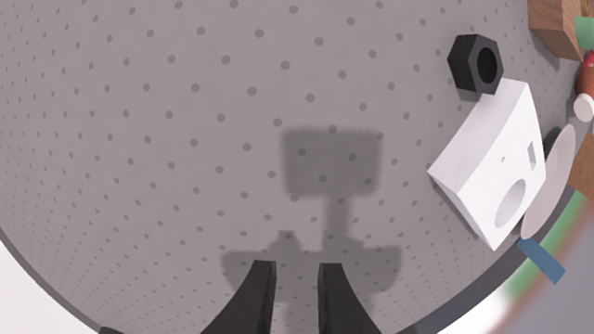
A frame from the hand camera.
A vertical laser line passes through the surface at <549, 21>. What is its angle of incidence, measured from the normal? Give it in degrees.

90

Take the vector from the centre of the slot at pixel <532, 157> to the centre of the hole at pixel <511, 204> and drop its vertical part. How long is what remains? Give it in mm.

39

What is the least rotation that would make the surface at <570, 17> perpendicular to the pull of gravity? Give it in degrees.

2

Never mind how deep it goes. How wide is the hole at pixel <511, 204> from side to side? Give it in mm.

42

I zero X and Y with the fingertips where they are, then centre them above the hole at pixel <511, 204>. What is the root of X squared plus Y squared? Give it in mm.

161

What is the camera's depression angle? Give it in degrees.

66

